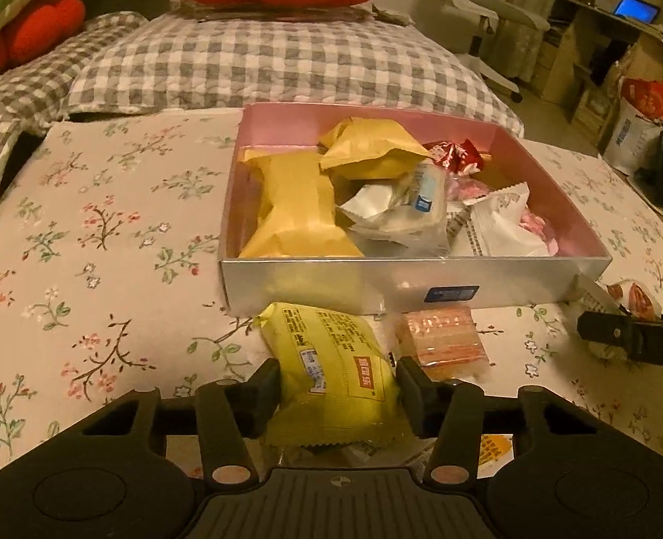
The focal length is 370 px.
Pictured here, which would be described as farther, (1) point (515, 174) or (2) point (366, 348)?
(1) point (515, 174)

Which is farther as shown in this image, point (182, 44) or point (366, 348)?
point (182, 44)

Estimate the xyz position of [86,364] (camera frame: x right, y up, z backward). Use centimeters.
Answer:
(-13.5, -5.1, -16.8)

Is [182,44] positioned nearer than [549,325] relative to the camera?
No

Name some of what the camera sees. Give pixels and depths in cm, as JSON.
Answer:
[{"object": "tablecloth", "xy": [91, 231], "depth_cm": 23.3}, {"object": "yellow snack packet", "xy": [333, 376], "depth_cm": 13.6}, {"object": "box", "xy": [416, 281], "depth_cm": 19.7}]

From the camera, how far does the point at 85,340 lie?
177 mm

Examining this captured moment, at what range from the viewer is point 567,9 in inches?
59.71

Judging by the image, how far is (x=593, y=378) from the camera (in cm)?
19.4

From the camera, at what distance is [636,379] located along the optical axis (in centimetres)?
19.5

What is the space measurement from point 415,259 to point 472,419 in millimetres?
116

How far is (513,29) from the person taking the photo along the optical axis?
68.04 inches

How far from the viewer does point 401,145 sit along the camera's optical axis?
0.789 ft

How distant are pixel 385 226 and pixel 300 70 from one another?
10.81 inches

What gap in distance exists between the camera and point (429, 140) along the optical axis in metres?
0.349

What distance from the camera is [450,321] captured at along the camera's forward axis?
0.195 meters

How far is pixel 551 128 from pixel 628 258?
1632mm

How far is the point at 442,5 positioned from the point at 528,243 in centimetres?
230.9

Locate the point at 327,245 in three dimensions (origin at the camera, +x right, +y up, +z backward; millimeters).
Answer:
(-2, 13, -206)
